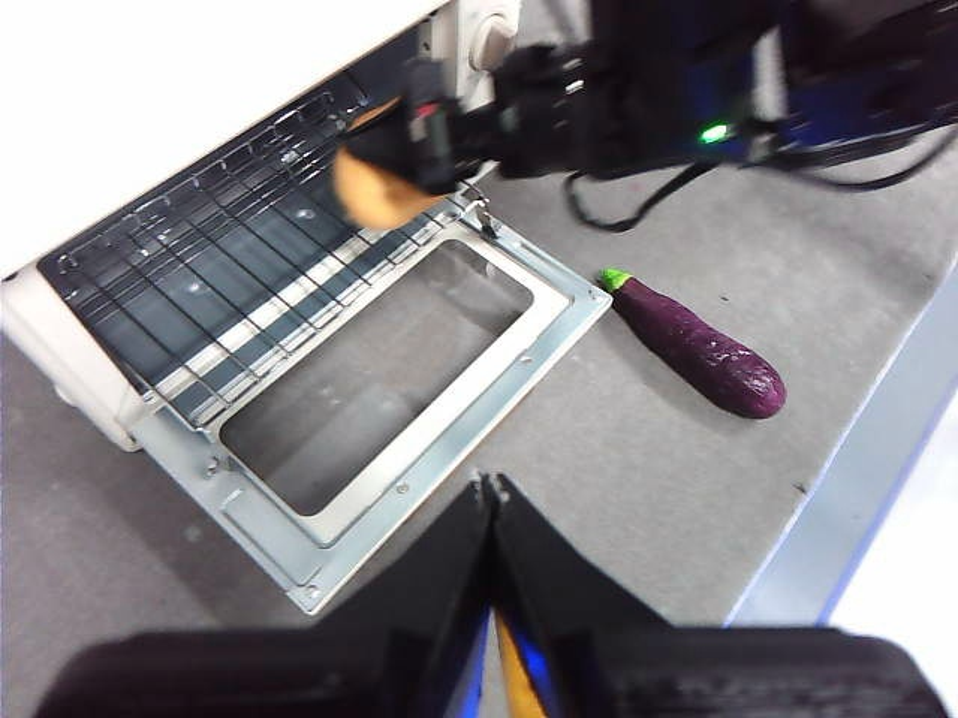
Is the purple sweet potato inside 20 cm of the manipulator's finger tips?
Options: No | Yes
No
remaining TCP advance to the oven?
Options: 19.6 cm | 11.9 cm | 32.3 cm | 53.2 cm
32.3 cm
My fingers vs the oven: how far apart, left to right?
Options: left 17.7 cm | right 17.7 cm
left 17.7 cm
